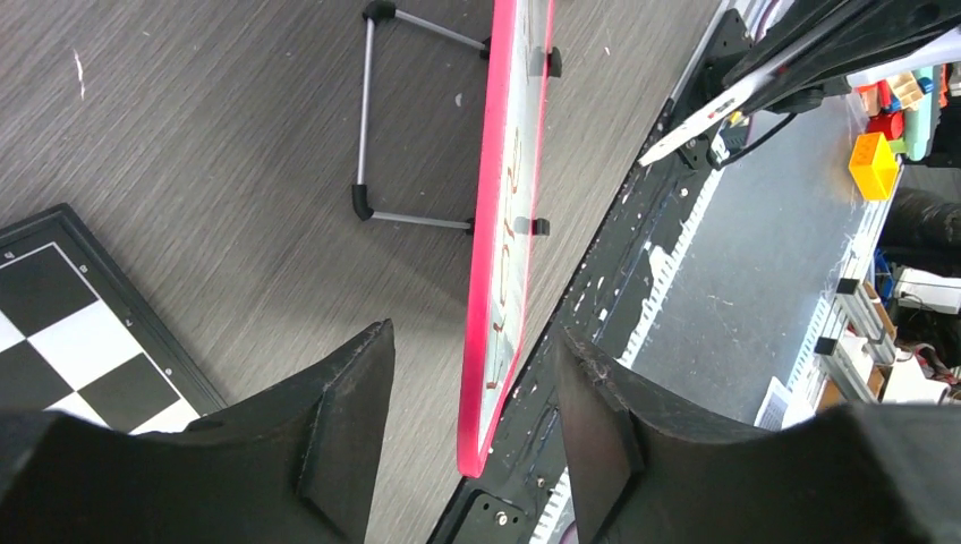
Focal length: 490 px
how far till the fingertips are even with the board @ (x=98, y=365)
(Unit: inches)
1.9 inches
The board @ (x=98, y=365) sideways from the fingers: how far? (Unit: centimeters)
left by 20.5 centimeters
